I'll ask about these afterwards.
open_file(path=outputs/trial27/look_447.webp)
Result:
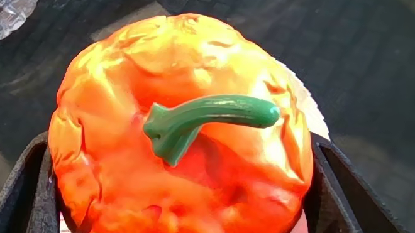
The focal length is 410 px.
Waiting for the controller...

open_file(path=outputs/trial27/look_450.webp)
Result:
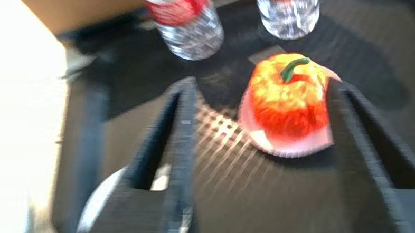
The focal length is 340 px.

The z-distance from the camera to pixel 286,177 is 31.2 cm.
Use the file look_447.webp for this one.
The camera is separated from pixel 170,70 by 9.4 cm.
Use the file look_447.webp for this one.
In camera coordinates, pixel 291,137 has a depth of 9.8 cm.
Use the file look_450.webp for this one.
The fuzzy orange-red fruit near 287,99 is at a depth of 29.4 cm.
